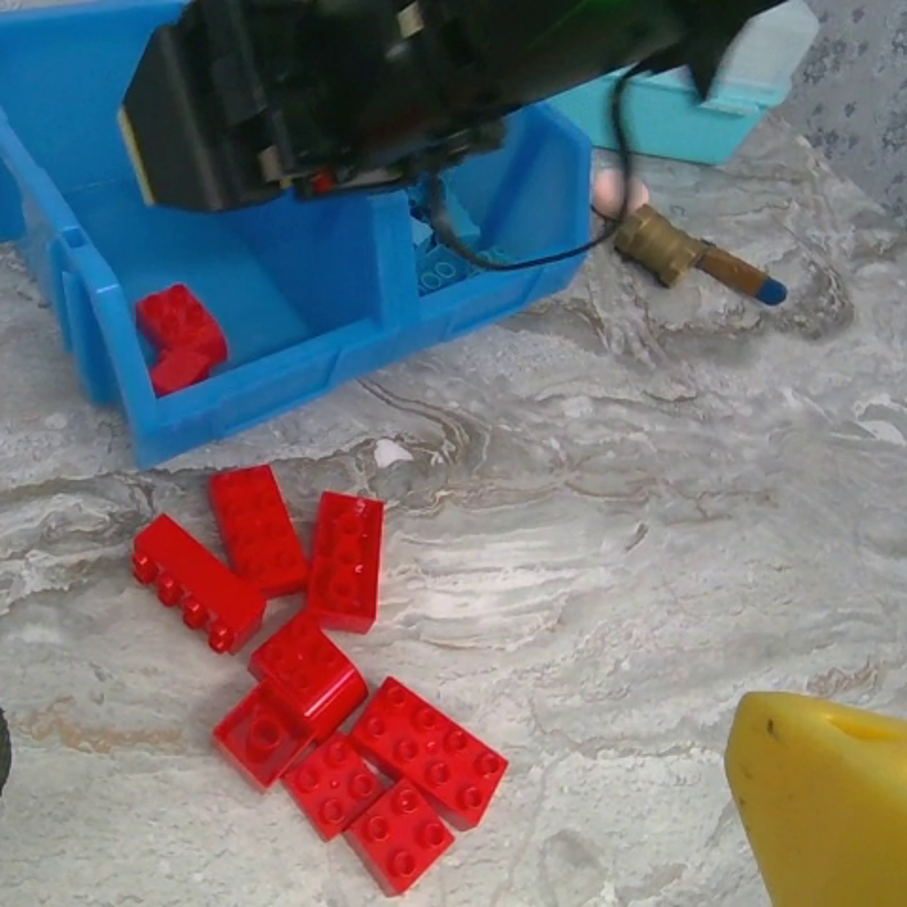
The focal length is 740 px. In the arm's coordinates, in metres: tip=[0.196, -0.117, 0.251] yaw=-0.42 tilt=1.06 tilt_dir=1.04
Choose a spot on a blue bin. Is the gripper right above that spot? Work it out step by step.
Blue bin: at (308, 284)
Spot straight below the gripper: (240, 889)
Offset right in the picture ≈ 0.011 m
Offset up in the picture ≈ 0.307 m
Picture right, in the arm's axes = (cos(yaw), sin(yaw)) = (cos(-0.42), sin(-0.42)) = (0.913, -0.408)
Picture up, in the arm's axes = (-sin(yaw), cos(yaw)) = (0.408, 0.913)
Move = offset right * picture right + offset up * picture up = 0.011 * (0.913, -0.408) + 0.307 * (0.408, 0.913) = (0.135, 0.276) m
Target = tip + move = (0.196, -0.117) + (0.135, 0.276) = (0.331, 0.159) m
Length of the move = sqrt(0.135^2 + 0.276^2) = 0.307 m
Lined up (within 0.02 m)? 0.307 >= 0.02, so no
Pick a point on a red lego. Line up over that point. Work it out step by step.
Red lego: at (401, 732)
Spot straight below the gripper: (240, 889)
Offset right in the picture ≈ 0.063 m
Offset up in the picture ≈ 0.060 m
Picture right, in the arm's axes = (cos(yaw), sin(yaw)) = (cos(-0.42), sin(-0.42)) = (0.913, -0.408)
Picture up, in the arm's axes = (-sin(yaw), cos(yaw)) = (0.408, 0.913)
Move = offset right * picture right + offset up * picture up = 0.063 * (0.913, -0.408) + 0.060 * (0.408, 0.913) = (0.082, 0.029) m
Target = tip + move = (0.196, -0.117) + (0.082, 0.029) = (0.278, -0.088) m
Length of the move = sqrt(0.082^2 + 0.029^2) = 0.087 m
Already lined up (within 0.02 m)? 0.087 >= 0.02, so no
